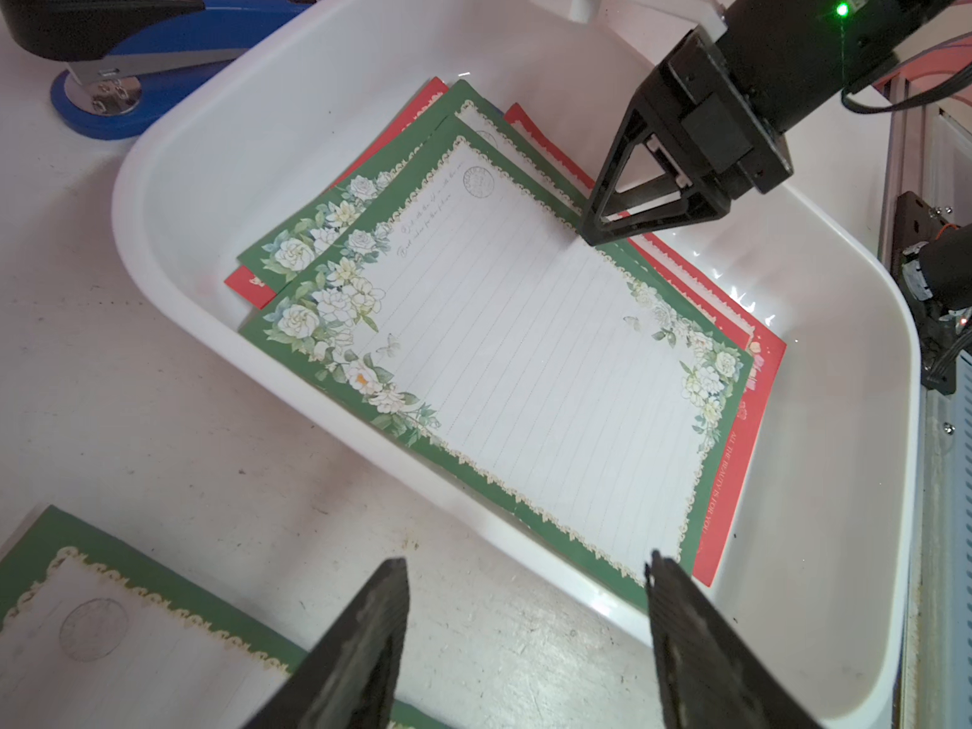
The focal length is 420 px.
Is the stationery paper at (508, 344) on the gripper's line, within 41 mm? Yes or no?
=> Yes.
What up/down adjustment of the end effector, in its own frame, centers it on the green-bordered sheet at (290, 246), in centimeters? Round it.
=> 3 cm up.
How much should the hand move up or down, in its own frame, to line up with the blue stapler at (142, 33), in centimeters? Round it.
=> 12 cm up.
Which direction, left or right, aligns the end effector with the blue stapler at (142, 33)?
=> Left.
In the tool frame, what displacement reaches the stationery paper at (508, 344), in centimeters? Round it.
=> 1 cm left / 2 cm down / 15 cm forward.
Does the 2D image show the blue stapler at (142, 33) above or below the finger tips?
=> Above.
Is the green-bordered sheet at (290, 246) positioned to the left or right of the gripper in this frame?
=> Left.
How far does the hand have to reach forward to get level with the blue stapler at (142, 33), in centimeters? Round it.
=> ~16 cm.
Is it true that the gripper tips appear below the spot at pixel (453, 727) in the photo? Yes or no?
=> No.
